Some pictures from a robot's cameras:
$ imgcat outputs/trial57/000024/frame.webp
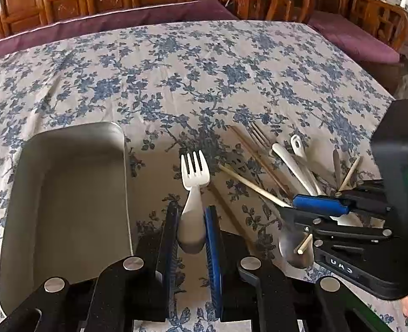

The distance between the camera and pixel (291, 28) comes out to 25 inches.
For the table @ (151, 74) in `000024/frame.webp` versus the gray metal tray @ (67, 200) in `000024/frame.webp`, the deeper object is the table.
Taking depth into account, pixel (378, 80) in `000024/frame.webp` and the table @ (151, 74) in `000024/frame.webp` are 43 inches apart.
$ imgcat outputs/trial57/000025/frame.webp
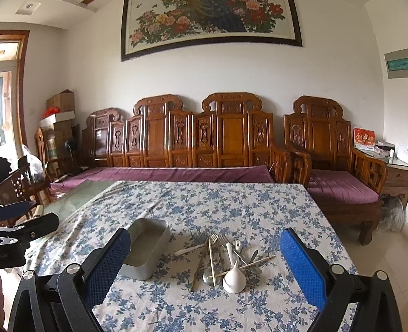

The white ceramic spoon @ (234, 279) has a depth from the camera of 14 inches.
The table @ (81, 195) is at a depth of 34 inches.
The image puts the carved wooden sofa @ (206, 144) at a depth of 63 inches.
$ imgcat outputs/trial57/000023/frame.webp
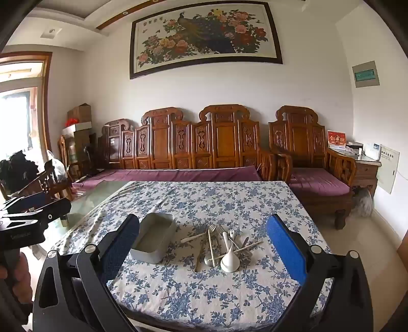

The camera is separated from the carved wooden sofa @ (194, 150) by 64 inches.
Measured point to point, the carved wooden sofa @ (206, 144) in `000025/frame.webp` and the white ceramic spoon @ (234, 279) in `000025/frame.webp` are 52 inches apart.
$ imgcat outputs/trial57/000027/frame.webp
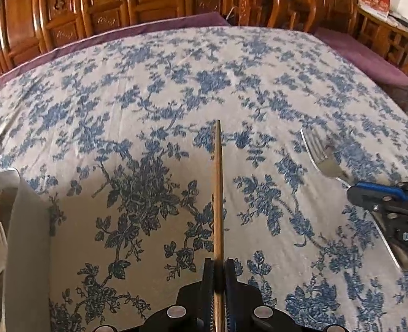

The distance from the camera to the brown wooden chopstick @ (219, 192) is 6 inches.
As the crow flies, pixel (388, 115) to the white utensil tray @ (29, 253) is 19 inches.
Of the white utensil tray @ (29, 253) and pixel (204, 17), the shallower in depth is the white utensil tray @ (29, 253).
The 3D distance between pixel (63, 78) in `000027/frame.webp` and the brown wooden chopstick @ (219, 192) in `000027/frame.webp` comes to 16 inches.
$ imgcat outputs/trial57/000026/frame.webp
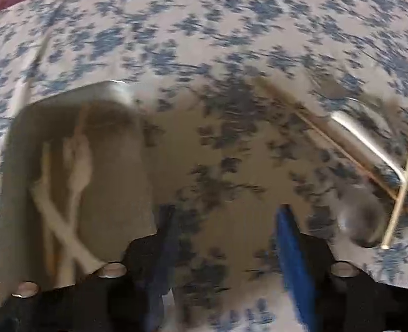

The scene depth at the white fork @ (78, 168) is 10 inches.
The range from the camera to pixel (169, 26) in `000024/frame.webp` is 23 inches.
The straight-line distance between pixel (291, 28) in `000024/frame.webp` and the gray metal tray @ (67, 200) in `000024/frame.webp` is 28 inches.
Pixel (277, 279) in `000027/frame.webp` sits 6 inches from the camera.
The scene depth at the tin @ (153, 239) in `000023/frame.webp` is 20 inches.
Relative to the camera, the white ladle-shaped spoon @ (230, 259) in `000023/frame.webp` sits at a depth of 15 inches.
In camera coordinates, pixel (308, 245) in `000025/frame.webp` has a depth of 18 inches.
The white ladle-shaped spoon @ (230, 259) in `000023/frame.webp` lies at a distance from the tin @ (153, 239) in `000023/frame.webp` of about 11 inches.
